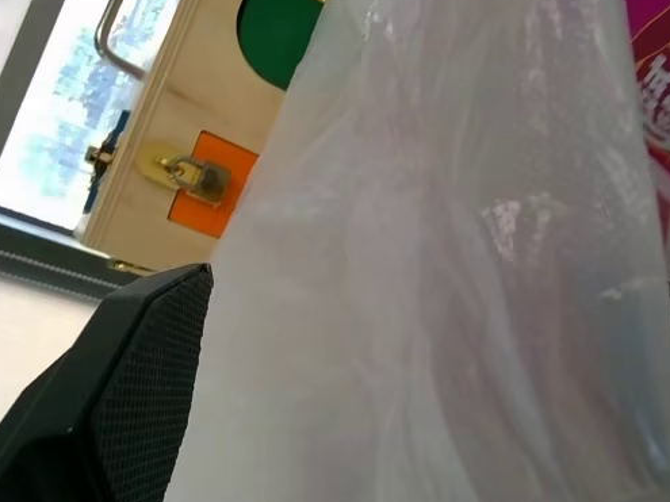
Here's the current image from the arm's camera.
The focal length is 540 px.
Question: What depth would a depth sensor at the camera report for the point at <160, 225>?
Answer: 10.7 in

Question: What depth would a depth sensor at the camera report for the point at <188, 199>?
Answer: 10.8 in

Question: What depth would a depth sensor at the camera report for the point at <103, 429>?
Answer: 2.5 in

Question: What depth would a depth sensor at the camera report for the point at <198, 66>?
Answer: 10.8 in

